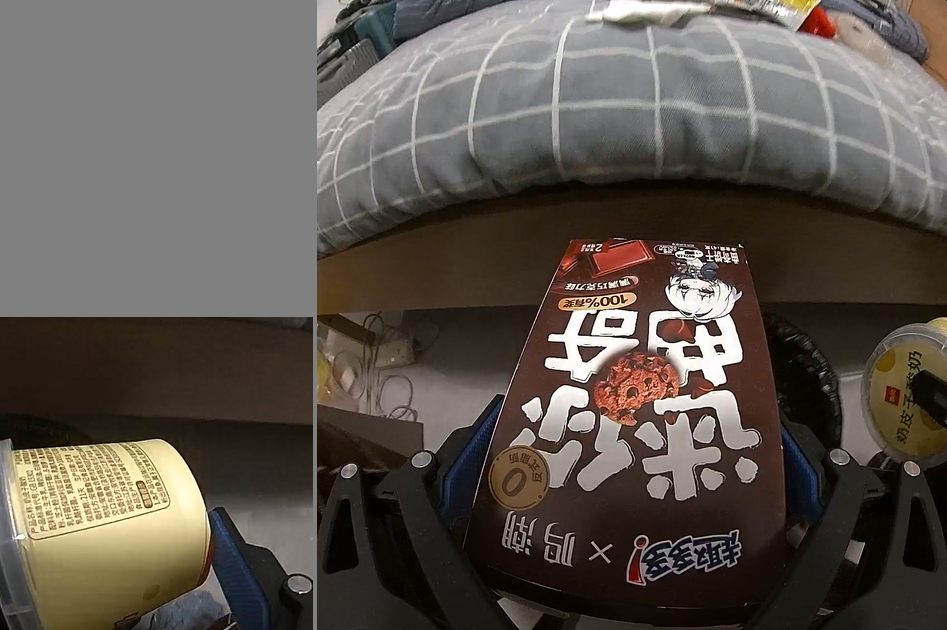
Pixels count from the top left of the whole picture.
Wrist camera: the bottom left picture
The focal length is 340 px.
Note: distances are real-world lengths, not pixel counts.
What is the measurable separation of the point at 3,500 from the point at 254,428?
62.3 centimetres

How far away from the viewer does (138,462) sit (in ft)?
0.376

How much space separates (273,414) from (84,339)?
0.224m

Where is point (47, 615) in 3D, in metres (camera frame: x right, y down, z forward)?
(-0.028, 0.039, 0.084)

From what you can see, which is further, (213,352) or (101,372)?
(101,372)

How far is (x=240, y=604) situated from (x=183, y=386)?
0.235 metres

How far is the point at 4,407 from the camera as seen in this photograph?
33.0cm

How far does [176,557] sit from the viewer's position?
10.6cm

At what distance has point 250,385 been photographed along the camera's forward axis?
0.293m

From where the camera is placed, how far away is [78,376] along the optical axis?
10.84 inches

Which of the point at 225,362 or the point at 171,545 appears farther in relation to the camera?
the point at 225,362

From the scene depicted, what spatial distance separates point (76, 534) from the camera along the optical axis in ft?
0.295

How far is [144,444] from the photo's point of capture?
5.04 inches

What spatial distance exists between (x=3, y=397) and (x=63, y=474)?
250 millimetres

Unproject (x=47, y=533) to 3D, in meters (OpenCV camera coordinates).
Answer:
(-0.028, 0.016, 0.086)

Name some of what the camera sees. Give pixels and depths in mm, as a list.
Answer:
- pale yellow cup (98, 527): 94 mm

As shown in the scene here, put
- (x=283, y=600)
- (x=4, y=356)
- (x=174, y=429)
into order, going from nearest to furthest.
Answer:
(x=283, y=600)
(x=4, y=356)
(x=174, y=429)

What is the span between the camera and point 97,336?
223mm
